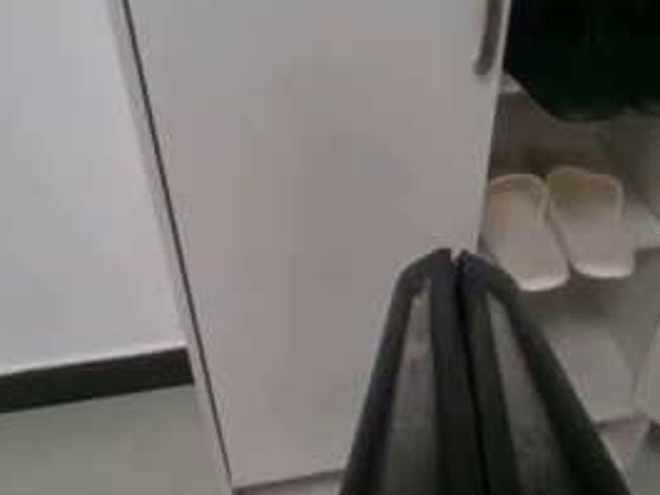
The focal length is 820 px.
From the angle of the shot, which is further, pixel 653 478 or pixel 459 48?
pixel 653 478

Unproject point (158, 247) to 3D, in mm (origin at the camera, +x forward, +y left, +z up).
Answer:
(1123, 230, -2)

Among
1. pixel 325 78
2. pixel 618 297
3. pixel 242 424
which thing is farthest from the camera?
pixel 618 297

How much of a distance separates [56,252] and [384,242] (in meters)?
0.54

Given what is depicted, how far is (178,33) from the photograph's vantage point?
1.917 feet

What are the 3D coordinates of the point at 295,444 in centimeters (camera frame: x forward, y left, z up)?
(95.2, 4.1, -23.1)

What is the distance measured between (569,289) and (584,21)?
51.4 cm

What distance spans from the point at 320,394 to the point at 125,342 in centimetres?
45.2

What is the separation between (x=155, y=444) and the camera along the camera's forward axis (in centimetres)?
123.0

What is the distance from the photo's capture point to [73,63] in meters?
0.94

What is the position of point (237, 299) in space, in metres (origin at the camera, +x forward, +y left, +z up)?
(0.771, 0.085, -0.050)

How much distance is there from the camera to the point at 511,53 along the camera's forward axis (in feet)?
2.54

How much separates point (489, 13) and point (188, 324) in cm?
38.1

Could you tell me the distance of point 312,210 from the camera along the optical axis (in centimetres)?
71.8

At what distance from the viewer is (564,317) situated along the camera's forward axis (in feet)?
3.87

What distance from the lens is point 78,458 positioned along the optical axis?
1213 mm

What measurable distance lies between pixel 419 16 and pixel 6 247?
0.70 metres

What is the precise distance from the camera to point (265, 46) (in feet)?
1.98

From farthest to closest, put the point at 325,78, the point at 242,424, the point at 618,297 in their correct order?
the point at 618,297, the point at 242,424, the point at 325,78

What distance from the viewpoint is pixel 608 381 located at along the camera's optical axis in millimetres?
1100

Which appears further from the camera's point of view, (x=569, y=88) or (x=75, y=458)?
(x=75, y=458)

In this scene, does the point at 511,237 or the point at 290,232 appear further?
the point at 511,237

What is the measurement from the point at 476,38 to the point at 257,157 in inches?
7.70
